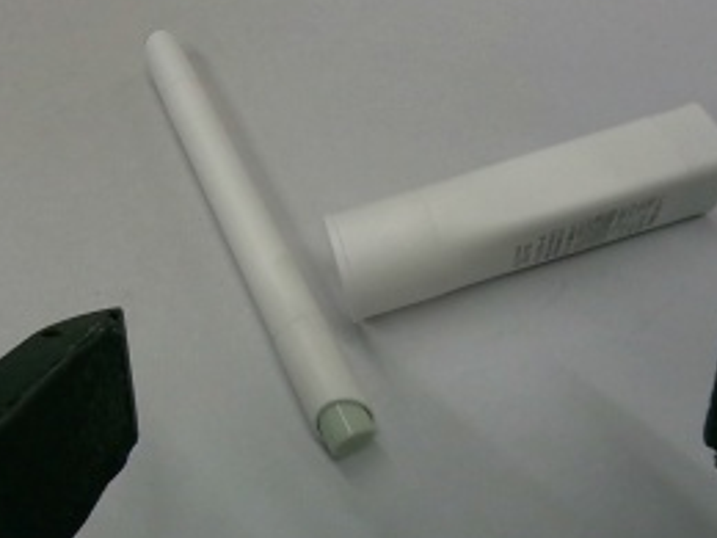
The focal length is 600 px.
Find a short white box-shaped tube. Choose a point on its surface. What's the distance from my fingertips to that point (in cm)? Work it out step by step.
Where the fingertips would meet: pixel (410, 321), depth ≈ 11.2 cm
Short white box-shaped tube: pixel (641, 175), depth ≈ 12.5 cm
Ahead = object depth − fingertip depth = 12.5 − 11.2 = 1.3 cm
Right of the fingertips ≈ 5.0 cm
Down from the fingertips ≈ -3.0 cm
Total distance = √(ahead² + right² + down²) = √(1.3² + 5.0² + (-3.0)²) = 6.0 cm
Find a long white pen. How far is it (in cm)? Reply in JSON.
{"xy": [326, 387], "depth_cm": 12.1}
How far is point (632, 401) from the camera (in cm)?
12.1
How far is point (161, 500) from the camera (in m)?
0.125
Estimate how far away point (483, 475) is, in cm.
11.9
